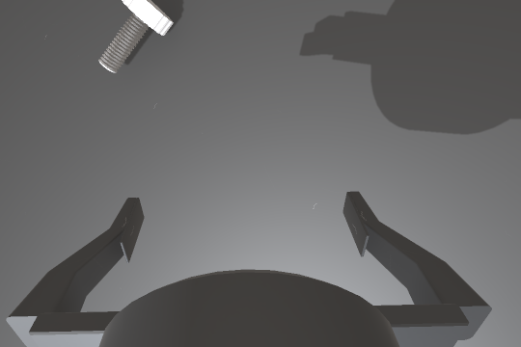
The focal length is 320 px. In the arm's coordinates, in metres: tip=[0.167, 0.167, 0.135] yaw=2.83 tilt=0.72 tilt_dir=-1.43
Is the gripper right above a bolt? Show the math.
Bolt: pixel (134, 32)
Where the gripper would land if lowered vertically: (305, 191)
Offset right in the picture ≈ -0.151 m
Offset up in the picture ≈ 0.154 m
Picture right, in the arm's axes = (cos(yaw), sin(yaw)) = (cos(2.83), sin(2.83)) = (-0.952, 0.307)
Picture up, in the arm's axes = (-sin(yaw), cos(yaw)) = (-0.307, -0.952)
Move = offset right × picture right + offset up × picture up = -0.151 × (-0.952, 0.307) + 0.154 × (-0.307, -0.952) = (0.096, -0.193) m
Goal = tip + move = (0.167, 0.167) + (0.096, -0.193) = (0.263, -0.026) m
Length of the move = √(0.096² + (-0.193)²) = 0.216 m
Lined up (within 0.02 m)? 0.216 ≥ 0.02, so no
